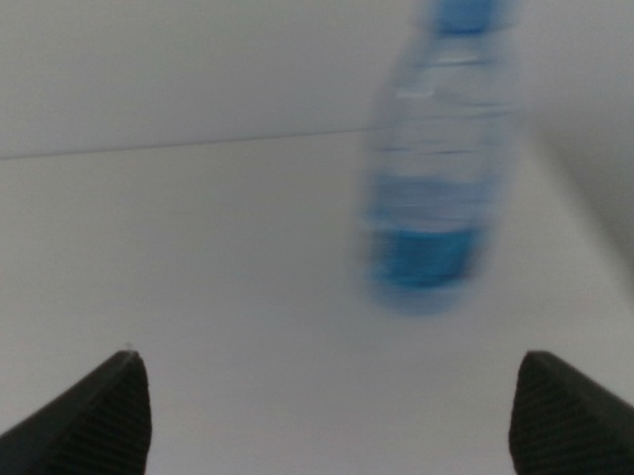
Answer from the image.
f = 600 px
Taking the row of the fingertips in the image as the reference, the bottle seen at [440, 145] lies above it.
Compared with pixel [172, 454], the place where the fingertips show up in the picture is higher.
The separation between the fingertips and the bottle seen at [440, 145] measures 0.18 m.
